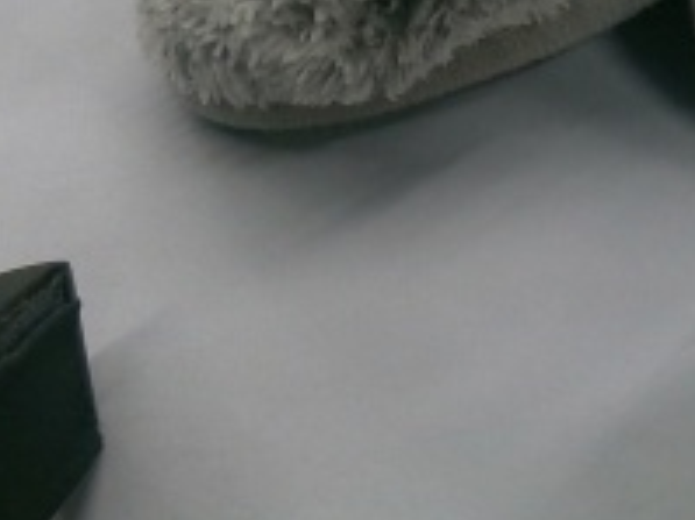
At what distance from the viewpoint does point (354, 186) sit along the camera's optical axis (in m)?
0.114

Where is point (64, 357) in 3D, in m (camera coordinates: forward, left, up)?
(0.082, 0.029, -0.010)

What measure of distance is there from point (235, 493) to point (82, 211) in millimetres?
48

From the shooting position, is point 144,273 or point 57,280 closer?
point 57,280

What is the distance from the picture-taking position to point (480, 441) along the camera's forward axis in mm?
97

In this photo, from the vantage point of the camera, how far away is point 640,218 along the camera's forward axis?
0.350 ft

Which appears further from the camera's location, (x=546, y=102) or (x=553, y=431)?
(x=546, y=102)

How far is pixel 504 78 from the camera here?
0.120 m

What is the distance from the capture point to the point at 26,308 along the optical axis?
0.077 meters

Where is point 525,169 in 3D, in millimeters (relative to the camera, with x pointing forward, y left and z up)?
(113, -27, 14)

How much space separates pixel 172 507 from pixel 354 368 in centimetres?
2.9

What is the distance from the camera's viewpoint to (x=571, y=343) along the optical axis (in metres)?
0.101

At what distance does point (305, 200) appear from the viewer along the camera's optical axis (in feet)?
0.374

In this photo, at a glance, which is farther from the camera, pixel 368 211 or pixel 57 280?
pixel 368 211

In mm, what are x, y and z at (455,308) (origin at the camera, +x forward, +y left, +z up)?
(105, -15, -7)

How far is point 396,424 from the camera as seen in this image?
0.323 ft

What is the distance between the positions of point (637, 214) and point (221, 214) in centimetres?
6.1

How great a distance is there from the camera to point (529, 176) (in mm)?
112

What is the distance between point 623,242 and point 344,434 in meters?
0.048

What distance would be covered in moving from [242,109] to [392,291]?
3.5 centimetres

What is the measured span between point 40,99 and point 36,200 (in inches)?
0.72
